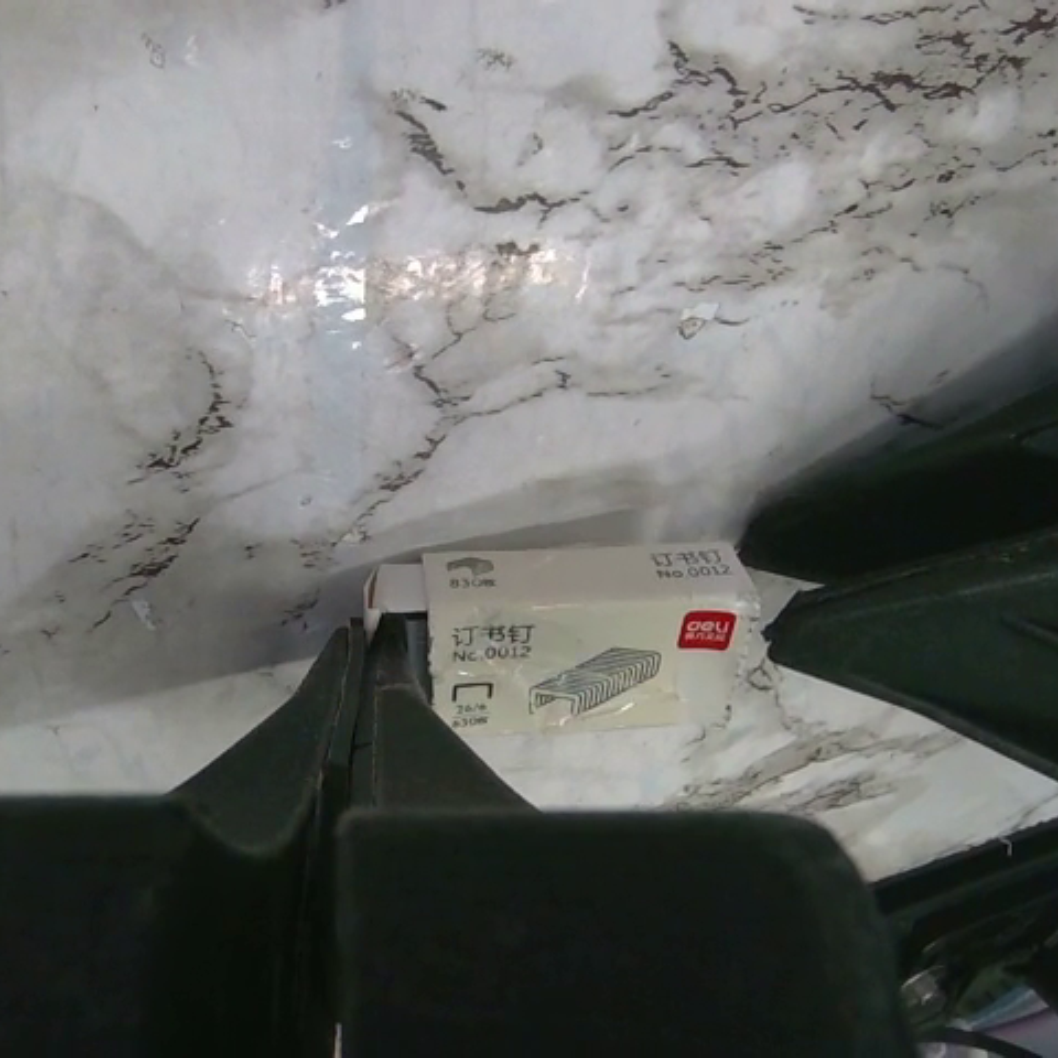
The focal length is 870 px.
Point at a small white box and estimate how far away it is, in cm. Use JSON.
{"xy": [578, 638], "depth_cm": 14.2}
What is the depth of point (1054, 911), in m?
0.362
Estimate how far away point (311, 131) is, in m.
0.107
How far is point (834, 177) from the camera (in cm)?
13.7
